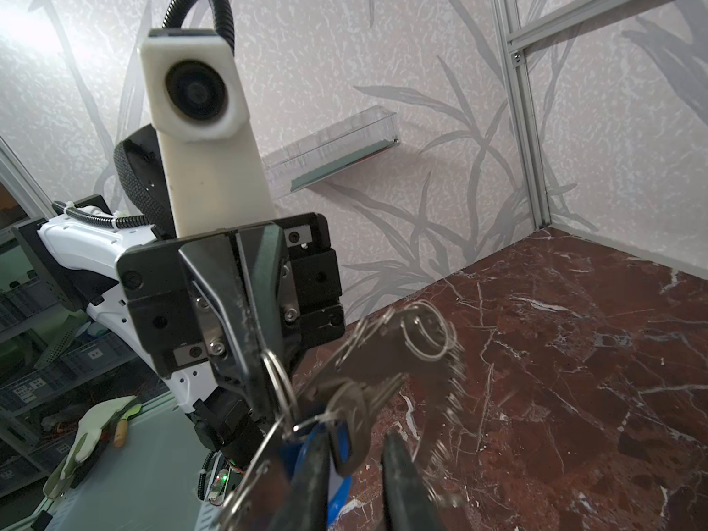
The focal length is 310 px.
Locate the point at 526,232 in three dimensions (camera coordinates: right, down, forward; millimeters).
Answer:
(463, -83, 836)

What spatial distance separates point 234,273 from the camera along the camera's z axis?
11.8cm

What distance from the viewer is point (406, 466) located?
0.075 metres

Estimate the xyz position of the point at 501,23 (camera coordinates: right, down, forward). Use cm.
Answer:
(30.6, -47.0, 65.1)

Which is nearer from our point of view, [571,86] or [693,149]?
[693,149]

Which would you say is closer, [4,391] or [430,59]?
[430,59]

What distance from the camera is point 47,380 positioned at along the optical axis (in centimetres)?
190.3

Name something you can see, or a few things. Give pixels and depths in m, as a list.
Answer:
- blue keys (337,442): 0.091 m

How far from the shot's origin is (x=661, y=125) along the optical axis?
0.474 metres

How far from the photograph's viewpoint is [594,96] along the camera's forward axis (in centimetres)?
55.4

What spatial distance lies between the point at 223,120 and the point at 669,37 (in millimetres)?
607

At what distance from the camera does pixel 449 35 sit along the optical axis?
0.658 m

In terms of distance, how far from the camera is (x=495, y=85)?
0.704m

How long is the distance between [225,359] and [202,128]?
93 mm

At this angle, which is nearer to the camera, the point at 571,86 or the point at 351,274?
the point at 571,86

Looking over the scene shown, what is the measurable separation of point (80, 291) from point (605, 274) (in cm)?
80.1

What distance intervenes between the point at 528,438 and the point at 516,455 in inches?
1.06

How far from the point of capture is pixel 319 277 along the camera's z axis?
0.583ft
